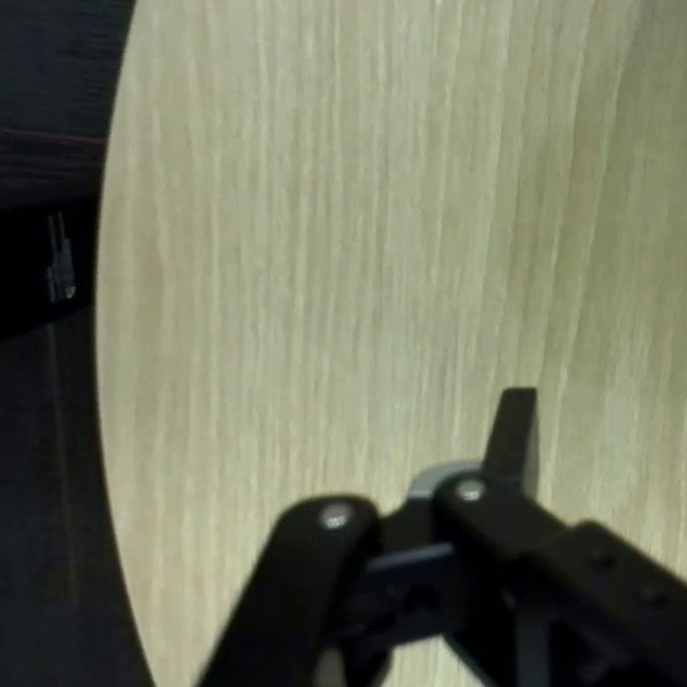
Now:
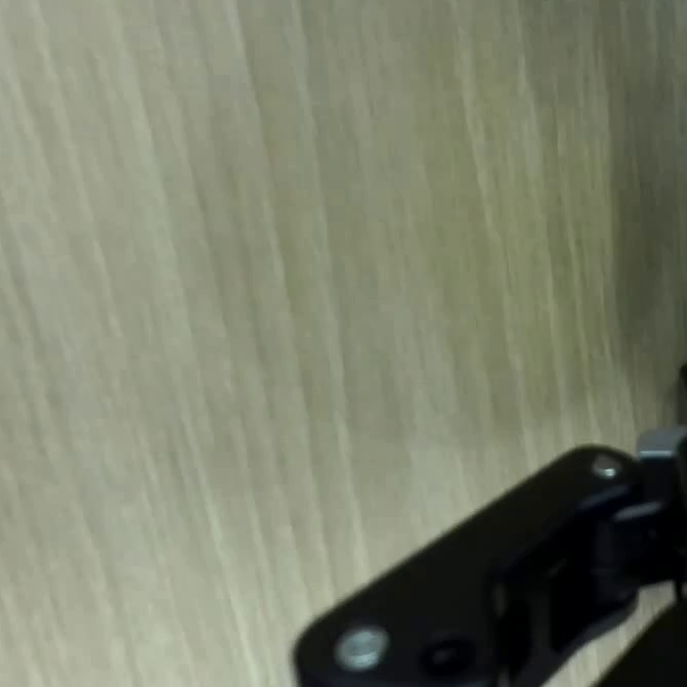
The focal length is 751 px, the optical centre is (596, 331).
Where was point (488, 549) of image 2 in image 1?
on the gripper
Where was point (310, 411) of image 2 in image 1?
[545, 357]
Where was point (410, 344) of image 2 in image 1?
[625, 323]
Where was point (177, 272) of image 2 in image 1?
[486, 247]
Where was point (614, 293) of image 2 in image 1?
out of view
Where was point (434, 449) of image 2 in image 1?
[621, 399]
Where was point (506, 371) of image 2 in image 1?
[685, 353]
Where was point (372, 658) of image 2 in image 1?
on the gripper
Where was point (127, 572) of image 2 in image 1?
[383, 449]
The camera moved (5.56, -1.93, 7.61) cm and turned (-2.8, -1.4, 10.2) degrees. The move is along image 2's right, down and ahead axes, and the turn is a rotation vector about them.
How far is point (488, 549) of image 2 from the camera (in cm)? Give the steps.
Match in image 1: it moves with the camera, so can't triangulate
Depth ~ 10.0 cm
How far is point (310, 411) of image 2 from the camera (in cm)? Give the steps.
Match in image 1: (545, 357)
Lens distortion: small
Corrected for the turn = (545, 357) rotated by (2.8, 1.4, -10.2) degrees = (565, 327)
Parallax in x = 565 - 310 = 255 px
Pixels from centre = 565 - 596 = -31 px
Depth = (focal length * move right - pixels from centre * move ahead) / parallax = (751 * 5.56 - (-31) * 7.61) / 255 = (4175.56 - (-235.91)) / 255 = 4411.47 / 255 = 17.3 cm
